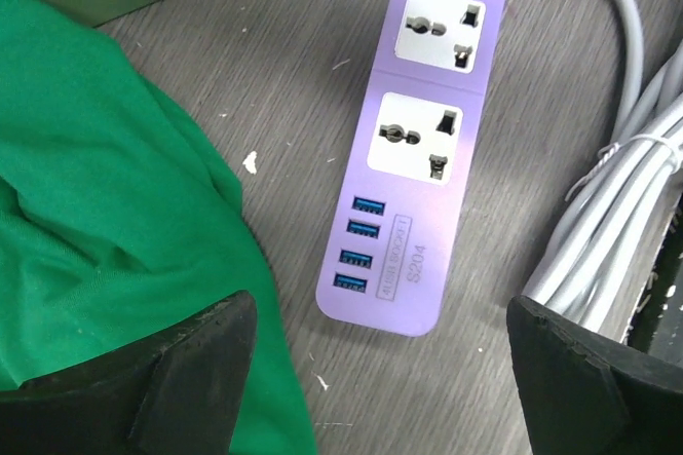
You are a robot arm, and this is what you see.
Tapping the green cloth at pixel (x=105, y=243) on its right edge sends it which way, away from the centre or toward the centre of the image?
Away from the centre
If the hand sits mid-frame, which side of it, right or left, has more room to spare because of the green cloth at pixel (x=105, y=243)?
Right
